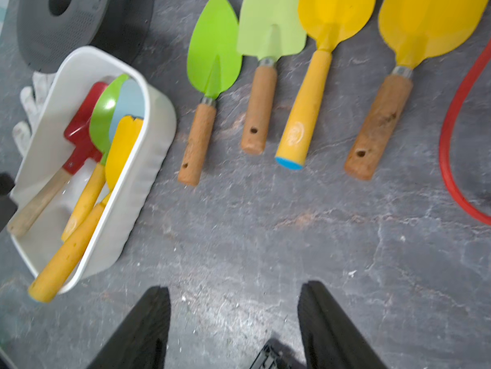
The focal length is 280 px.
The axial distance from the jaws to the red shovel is 274 mm.
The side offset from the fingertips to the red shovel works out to 211 mm to the left.
